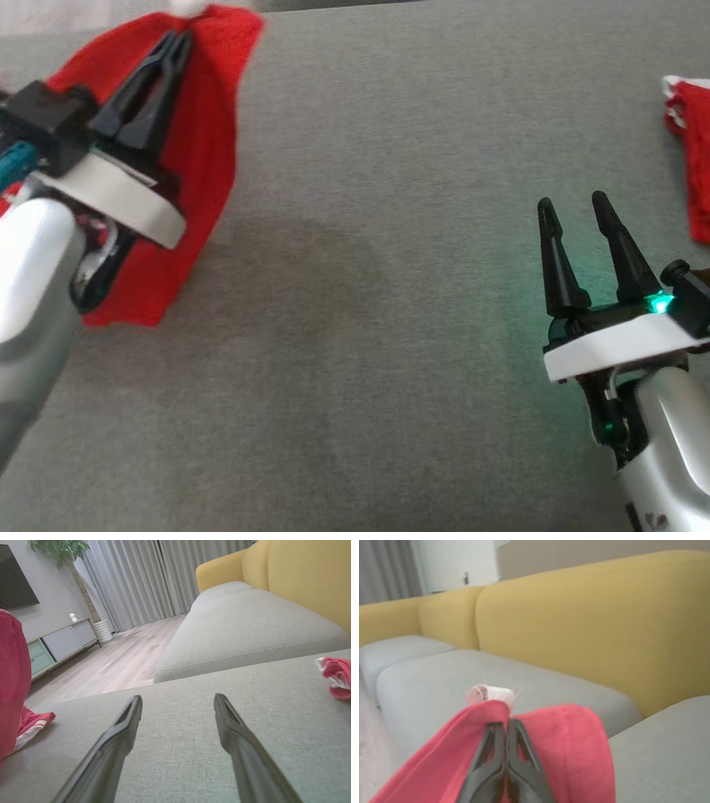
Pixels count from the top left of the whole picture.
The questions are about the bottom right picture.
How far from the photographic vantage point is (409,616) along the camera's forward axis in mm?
2417

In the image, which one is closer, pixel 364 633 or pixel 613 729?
pixel 613 729

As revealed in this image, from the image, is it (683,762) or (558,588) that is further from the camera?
(558,588)

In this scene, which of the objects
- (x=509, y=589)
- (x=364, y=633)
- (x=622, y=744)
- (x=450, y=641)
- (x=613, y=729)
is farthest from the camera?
(x=364, y=633)

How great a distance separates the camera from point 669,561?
71.5 cm

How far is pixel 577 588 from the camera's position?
915 millimetres

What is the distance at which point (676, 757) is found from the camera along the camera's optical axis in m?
0.403

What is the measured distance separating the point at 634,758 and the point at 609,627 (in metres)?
0.486

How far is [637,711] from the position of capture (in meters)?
0.749

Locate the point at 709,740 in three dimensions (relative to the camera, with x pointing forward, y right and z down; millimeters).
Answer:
(443, 279, 111)

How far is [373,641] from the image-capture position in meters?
2.309

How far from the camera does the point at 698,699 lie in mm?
657

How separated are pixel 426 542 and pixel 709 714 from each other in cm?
293.3

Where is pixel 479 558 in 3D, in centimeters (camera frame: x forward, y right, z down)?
(195.6, -39.0, -79.0)

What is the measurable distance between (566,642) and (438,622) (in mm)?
1376

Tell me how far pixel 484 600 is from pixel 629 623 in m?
0.889

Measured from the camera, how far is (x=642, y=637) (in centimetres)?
74.5

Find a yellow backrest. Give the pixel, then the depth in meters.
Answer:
(602,618), 0.836 meters
